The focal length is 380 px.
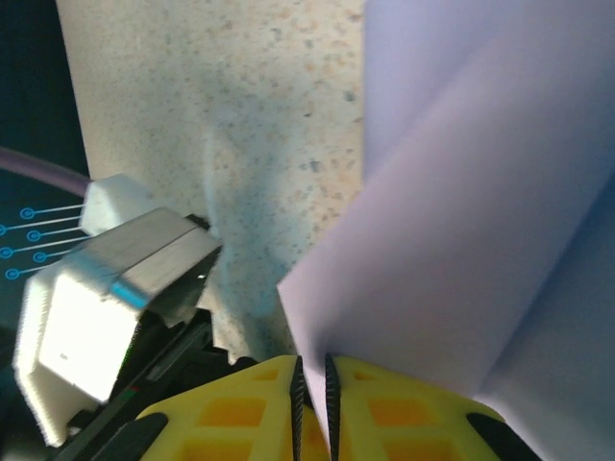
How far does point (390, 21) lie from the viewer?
8.9cm

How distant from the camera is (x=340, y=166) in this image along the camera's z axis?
0.372ft

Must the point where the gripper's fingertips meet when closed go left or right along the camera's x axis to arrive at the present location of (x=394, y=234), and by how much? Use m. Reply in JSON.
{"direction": "right", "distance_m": 0.019}

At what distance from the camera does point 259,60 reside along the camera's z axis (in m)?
0.14

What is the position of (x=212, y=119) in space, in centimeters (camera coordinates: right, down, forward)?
(-4.5, -5.4, 17.7)

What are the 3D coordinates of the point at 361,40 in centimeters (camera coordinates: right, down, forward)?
(1.4, -5.0, 9.7)

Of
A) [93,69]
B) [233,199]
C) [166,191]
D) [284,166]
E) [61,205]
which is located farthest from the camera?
[61,205]

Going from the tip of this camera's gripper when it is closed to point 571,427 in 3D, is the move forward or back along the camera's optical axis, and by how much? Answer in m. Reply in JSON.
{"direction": "back", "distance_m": 0.018}

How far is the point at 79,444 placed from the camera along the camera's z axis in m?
0.11

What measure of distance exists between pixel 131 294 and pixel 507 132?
0.286 ft

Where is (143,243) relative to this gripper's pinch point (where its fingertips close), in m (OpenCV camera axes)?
(-0.046, -0.032, 0.007)

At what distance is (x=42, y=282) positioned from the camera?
90 millimetres

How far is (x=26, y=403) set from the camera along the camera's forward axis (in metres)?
0.13

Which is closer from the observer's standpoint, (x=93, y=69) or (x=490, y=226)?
(x=490, y=226)

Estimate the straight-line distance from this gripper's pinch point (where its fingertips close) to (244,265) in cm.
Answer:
9.8

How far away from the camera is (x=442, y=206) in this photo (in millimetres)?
82

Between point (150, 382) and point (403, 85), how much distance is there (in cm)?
12.6

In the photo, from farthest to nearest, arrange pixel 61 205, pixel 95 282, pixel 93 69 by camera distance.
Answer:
pixel 61 205
pixel 93 69
pixel 95 282

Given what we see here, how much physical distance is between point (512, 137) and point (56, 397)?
0.14 meters

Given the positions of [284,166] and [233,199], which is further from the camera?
[233,199]

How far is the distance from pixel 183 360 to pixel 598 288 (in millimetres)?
133

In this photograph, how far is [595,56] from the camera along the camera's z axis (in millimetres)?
59

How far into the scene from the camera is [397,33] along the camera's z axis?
0.09 metres

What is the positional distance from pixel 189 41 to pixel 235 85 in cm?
5.0

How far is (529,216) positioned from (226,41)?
134 millimetres

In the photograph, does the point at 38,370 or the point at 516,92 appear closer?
the point at 516,92

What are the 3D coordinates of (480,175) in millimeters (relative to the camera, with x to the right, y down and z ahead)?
(35, -12, 75)
